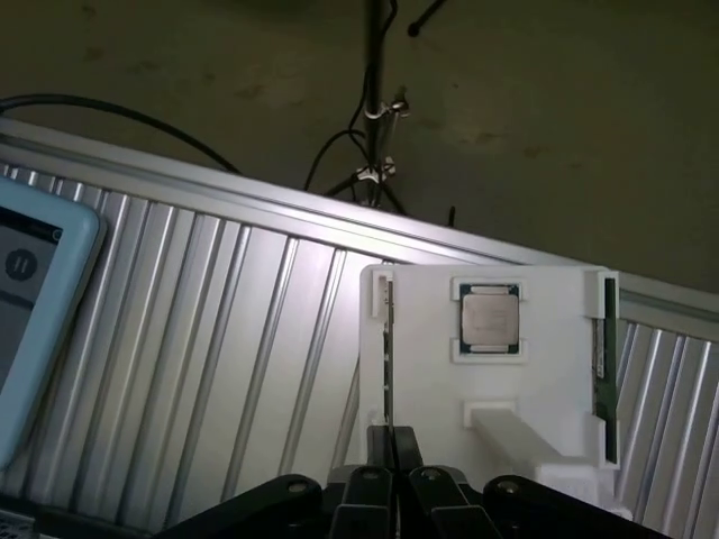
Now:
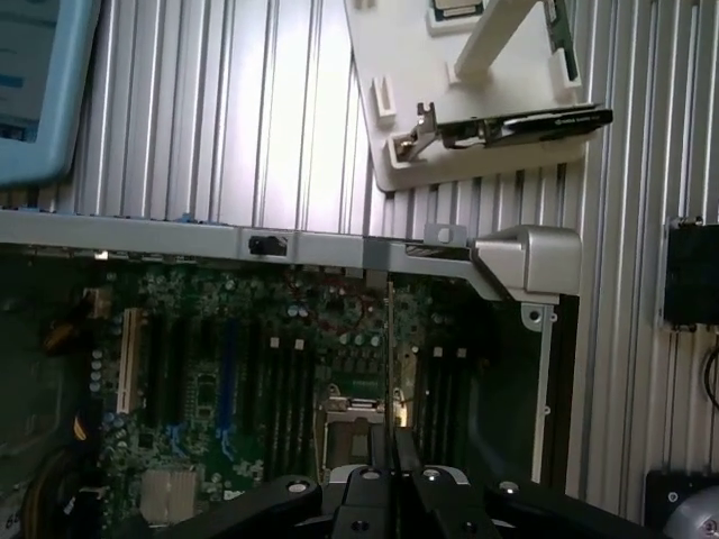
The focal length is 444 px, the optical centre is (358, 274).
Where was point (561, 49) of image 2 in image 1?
[602, 420]
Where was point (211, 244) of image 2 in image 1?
out of view
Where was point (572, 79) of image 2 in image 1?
[610, 460]
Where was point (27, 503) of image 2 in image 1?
out of view
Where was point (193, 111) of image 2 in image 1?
[169, 400]
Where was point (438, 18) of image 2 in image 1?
[463, 352]
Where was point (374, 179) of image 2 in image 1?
hidden
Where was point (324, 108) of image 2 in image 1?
[314, 420]
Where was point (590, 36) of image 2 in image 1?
[643, 383]
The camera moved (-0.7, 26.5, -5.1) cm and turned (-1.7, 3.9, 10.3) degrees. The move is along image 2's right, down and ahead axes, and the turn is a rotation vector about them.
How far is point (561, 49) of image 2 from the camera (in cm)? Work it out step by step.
Same point in image 1: (602, 420)
Lens distortion: small
With the camera's turn undone = (602, 420) rotated by (1.7, -3.9, -10.3) degrees = (582, 360)
Disparity in y = 360 - 49 = 311 px
Pixels from centre = 360 - 274 = 86 px
Depth = (focal length * move down - pixels from centre * move ahead) / disparity = (444 * 26.5 - 86 * (-5.1)) / 311 = (11766 - (-438.6)) / 311 = 12204.6 / 311 = 39.2 cm
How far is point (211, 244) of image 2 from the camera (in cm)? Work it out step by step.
Same point in image 1: out of view, so can't triangulate
Depth by eye ~ 22.8 cm
